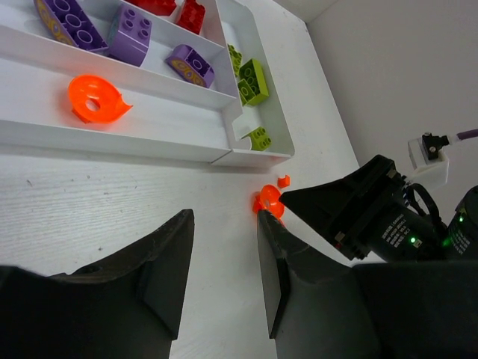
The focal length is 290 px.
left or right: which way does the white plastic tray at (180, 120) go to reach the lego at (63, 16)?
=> left
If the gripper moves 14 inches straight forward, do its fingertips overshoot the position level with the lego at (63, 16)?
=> yep
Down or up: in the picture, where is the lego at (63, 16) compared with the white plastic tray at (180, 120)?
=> up
